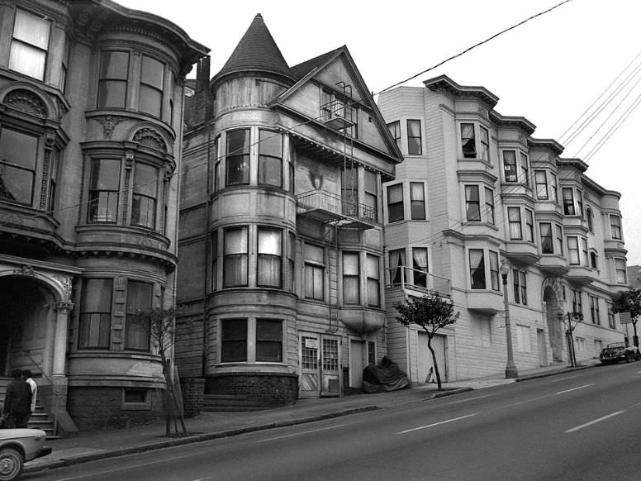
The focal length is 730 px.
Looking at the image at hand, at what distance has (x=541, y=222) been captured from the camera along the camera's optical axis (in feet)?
159

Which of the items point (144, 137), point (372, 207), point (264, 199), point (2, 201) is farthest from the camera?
point (372, 207)

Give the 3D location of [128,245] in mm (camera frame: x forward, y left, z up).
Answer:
(23269, 6145, -145)

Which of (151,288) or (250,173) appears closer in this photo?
(151,288)

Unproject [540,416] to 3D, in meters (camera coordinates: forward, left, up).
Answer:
(17.73, -5.35, -4.29)

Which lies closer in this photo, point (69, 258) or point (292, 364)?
point (69, 258)

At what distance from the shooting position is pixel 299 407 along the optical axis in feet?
86.6

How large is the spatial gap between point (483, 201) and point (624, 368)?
1195 centimetres

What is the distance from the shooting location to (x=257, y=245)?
28942mm

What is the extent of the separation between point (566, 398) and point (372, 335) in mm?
13054

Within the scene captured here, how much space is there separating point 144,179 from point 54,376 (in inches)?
277

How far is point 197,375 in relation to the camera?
96.1 feet

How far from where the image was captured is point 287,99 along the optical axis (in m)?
31.1

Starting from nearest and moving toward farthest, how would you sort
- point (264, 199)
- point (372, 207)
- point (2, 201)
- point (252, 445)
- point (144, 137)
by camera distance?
point (252, 445) → point (2, 201) → point (144, 137) → point (264, 199) → point (372, 207)

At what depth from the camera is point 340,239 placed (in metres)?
33.5

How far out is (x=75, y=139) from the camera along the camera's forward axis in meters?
23.7

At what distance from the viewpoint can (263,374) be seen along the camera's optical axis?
27.5 m

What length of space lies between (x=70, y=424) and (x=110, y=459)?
544 cm

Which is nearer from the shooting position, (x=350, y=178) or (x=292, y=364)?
(x=292, y=364)

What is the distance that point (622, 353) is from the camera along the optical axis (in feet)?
142

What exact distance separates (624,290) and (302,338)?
132 feet

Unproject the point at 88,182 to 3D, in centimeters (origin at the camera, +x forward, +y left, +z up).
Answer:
(2353, 750, 188)

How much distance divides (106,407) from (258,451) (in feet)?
29.8
